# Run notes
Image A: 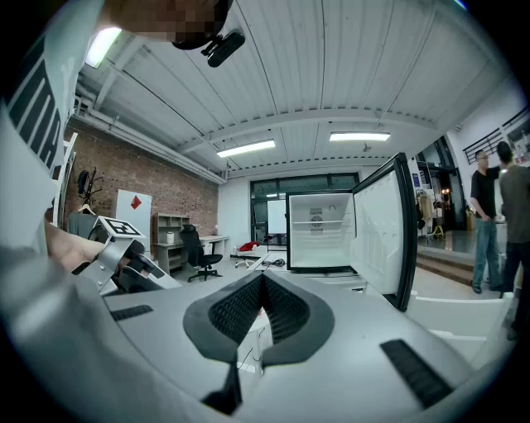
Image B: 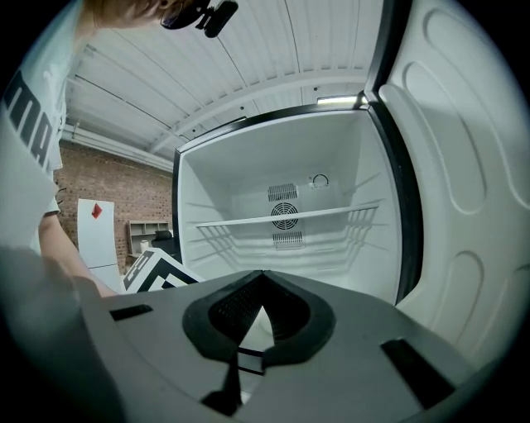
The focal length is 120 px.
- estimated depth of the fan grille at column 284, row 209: 0.37 metres
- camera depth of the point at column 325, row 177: 0.35 metres
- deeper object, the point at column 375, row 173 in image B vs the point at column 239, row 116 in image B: The point at column 239, row 116 in image B
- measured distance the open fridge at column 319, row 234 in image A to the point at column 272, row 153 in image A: 2.78 metres
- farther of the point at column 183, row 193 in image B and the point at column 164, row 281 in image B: The point at column 183, row 193 in image B
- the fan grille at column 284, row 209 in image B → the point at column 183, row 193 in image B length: 0.27 metres
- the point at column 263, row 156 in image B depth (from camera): 0.27 metres
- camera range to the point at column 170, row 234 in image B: 2.05 metres
